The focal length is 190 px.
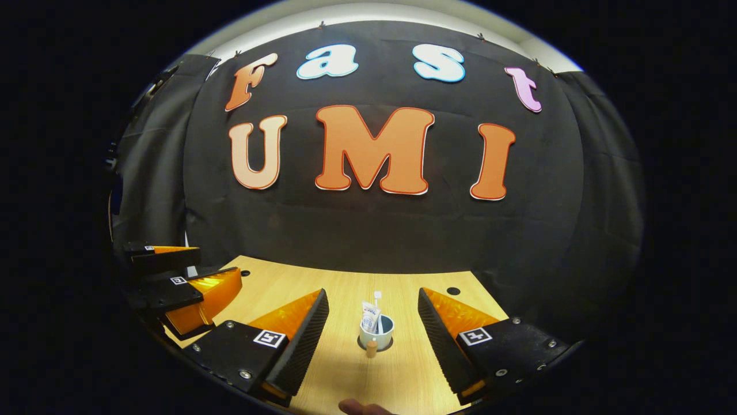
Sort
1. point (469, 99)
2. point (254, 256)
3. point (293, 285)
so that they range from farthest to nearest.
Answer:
point (254, 256) → point (293, 285) → point (469, 99)

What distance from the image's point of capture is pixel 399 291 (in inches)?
23.84

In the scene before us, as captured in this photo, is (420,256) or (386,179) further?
(420,256)

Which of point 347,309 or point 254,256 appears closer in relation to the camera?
point 347,309

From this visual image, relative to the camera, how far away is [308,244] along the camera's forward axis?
2.319 feet

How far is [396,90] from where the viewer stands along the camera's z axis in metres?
0.465

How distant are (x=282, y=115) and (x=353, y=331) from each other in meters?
0.820

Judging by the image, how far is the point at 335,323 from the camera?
0.440 meters

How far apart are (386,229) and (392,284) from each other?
24.4 cm

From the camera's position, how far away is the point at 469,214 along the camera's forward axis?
1.952ft

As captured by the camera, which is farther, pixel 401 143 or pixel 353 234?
pixel 353 234

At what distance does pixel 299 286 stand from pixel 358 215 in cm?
37.5

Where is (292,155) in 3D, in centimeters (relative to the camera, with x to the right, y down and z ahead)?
(-27.0, -22.7, 58.0)

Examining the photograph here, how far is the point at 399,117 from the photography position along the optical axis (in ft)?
1.634

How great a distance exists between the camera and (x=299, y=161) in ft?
1.919

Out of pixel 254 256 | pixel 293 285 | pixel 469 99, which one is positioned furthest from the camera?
pixel 254 256

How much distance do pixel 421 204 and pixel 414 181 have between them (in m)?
0.090

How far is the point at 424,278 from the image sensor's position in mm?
689

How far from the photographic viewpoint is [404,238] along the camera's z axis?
2.157 feet

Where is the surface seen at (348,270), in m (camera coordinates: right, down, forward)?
(-0.089, 0.274, 0.739)

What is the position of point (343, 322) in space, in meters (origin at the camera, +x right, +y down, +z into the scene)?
(-0.075, 0.361, 0.447)

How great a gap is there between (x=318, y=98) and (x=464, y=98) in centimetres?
49.7

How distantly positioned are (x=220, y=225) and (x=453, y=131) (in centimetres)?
108.2
